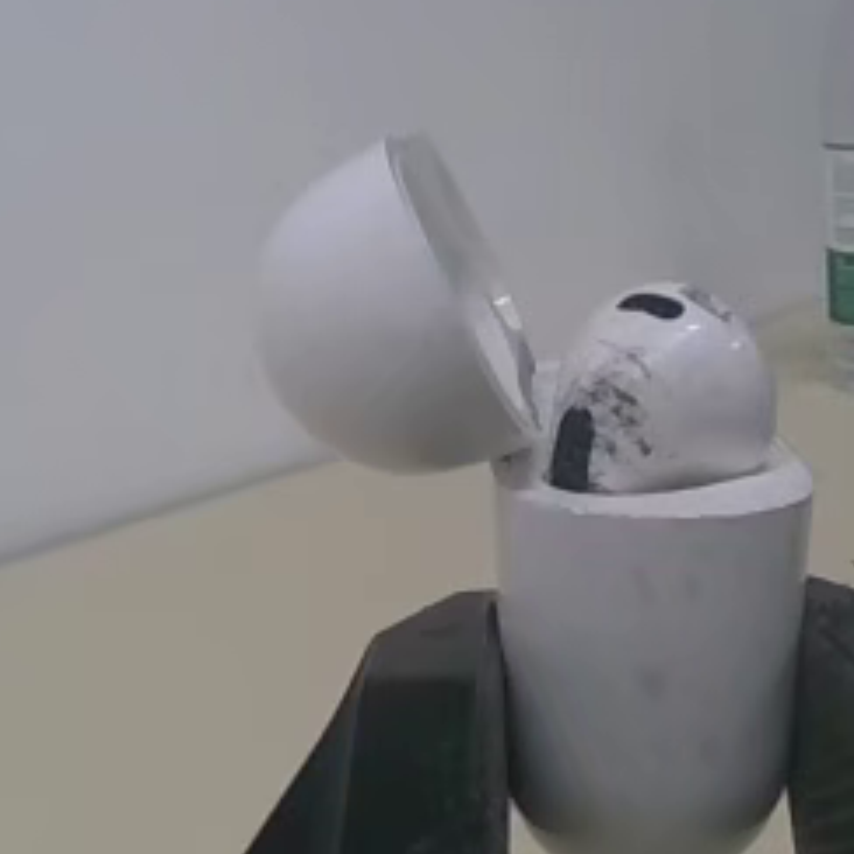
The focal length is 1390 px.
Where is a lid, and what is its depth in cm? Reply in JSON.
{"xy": [397, 351], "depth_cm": 8.0}
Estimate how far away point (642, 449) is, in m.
0.083
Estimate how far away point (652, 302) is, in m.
0.087
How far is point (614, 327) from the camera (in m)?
0.086
